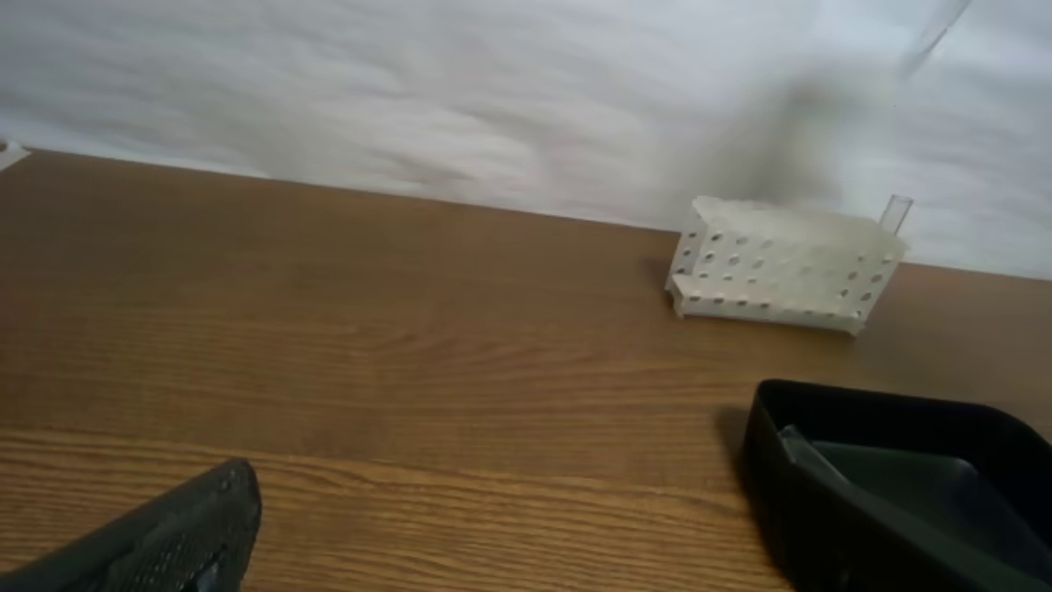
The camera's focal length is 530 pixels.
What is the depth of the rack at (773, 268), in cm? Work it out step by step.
True size ≈ 18.7 cm
Edge pixels: (677, 245), (896, 267)
Apparent size = √((896 - 677)² + (267 - 245)²) = 220 px
Distance = focal length · true size / apparent size = 530 · 18.7 / 220 = 45.0 cm
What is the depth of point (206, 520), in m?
0.084
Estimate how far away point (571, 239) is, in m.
0.593
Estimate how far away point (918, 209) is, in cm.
62.7
